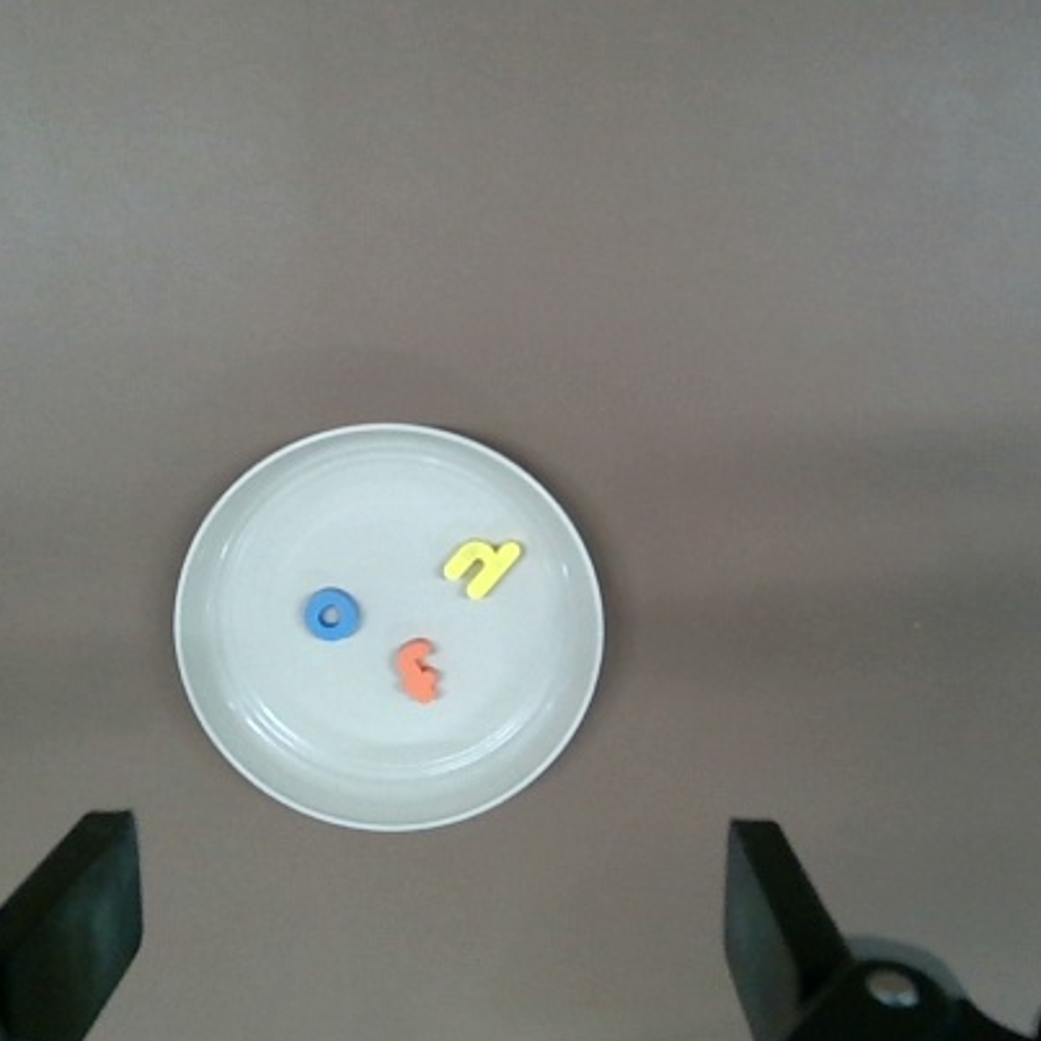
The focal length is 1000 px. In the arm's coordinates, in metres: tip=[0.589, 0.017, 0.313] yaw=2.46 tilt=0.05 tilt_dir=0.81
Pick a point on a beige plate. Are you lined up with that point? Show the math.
Beige plate: at (259, 690)
Spot straight below the gripper: (480, 497)
Gap right in the image ≈ -0.109 m
Gap up in the image ≈ -0.095 m
Image right, in the arm's axes = (cos(yaw), sin(yaw)) = (cos(2.46), sin(2.46)) = (-0.777, 0.630)
Image up, in the arm's axes = (-sin(yaw), cos(yaw)) = (-0.630, -0.777)
Move = gap right * image right + gap up * image up = -0.109 * (-0.777, 0.630) + (-0.095) * (-0.630, -0.777) = (0.145, 0.005) m
New position = tip + move = (0.589, 0.017) + (0.145, 0.005) = (0.734, 0.022) m
Distance to move = sqrt(0.145^2 + 0.005^2) = 0.145 m
Lined up (within 0.02 m)? 0.145 >= 0.02, so no
